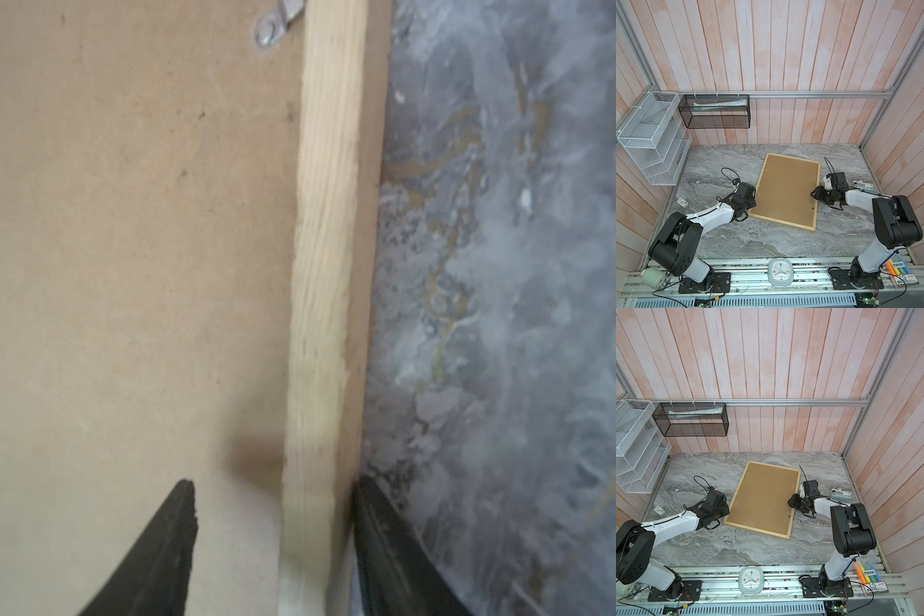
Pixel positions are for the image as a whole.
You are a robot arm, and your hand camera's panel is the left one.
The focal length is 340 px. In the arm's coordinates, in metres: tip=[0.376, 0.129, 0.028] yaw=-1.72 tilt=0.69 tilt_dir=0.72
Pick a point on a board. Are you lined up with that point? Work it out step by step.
Board: pixel (102, 267)
Spot straight below the gripper: (282, 484)
Offset right in the image ≈ -0.072 m
Offset up in the image ≈ 0.061 m
Image right, in the arm's axes = (cos(yaw), sin(yaw)) = (cos(-1.72), sin(-1.72)) = (-0.149, -0.989)
Image up, in the arm's axes = (-sin(yaw), cos(yaw)) = (0.989, -0.149)
Move = offset right × image right + offset up × image up = -0.072 × (-0.149, -0.989) + 0.061 × (0.989, -0.149) = (0.071, 0.062) m
New position = tip + move = (0.376, 0.129) + (0.071, 0.062) = (0.447, 0.191) m
Distance to move = √(0.071² + 0.062²) = 0.094 m
Lined up (within 0.02 m)? 0.094 ≥ 0.02, so no
